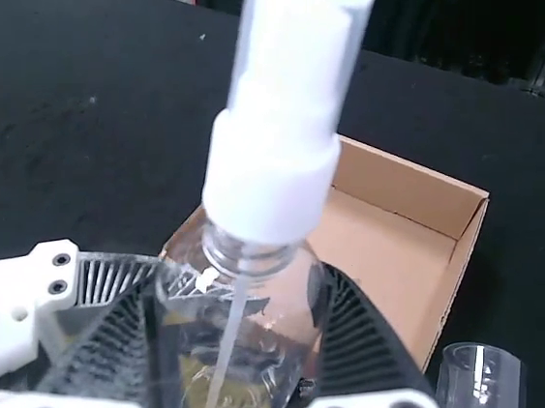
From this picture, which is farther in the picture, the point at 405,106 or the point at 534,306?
the point at 405,106

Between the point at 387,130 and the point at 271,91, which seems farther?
the point at 387,130

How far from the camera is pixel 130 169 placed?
34.5 cm

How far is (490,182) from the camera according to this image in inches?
13.52

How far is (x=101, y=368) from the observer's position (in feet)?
0.27

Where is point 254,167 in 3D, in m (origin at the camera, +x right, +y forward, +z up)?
(-0.003, 0.082, 0.007)

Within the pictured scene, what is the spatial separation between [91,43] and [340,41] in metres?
0.45

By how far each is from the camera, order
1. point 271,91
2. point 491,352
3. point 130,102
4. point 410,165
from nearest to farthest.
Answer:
point 271,91 < point 491,352 < point 410,165 < point 130,102

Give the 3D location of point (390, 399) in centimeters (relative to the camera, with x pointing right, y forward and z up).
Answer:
(2.1, 8.0, -3.5)

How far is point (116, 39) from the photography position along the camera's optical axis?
1.488 ft

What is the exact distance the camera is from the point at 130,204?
0.33 m

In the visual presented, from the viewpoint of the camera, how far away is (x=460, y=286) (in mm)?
294

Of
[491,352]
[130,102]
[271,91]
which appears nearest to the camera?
[271,91]

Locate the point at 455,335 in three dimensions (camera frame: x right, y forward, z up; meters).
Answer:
(0.111, 0.275, -0.080)

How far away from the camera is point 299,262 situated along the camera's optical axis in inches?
4.12

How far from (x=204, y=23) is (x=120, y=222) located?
261mm

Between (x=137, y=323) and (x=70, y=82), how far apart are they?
386 mm

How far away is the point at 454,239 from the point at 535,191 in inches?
3.07

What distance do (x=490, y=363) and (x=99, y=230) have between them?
25.8 cm

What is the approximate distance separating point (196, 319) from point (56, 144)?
1.030 feet

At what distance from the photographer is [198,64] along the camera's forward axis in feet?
1.40

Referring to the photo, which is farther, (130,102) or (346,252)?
(130,102)

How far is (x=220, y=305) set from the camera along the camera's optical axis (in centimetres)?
10.4
